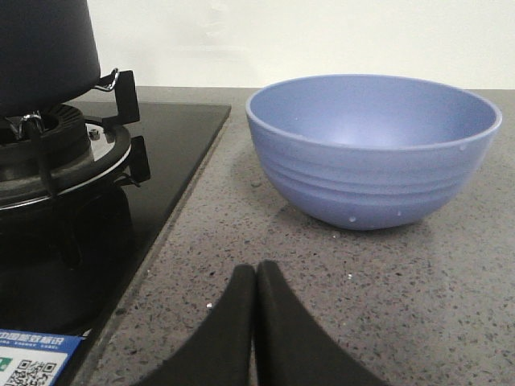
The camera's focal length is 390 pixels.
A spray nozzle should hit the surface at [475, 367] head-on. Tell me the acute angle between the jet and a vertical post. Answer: 0°
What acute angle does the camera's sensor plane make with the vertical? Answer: 30°
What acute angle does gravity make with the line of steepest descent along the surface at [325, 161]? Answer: 12°
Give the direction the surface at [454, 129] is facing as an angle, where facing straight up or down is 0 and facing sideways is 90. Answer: 75°
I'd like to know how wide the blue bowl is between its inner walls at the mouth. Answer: 14 cm
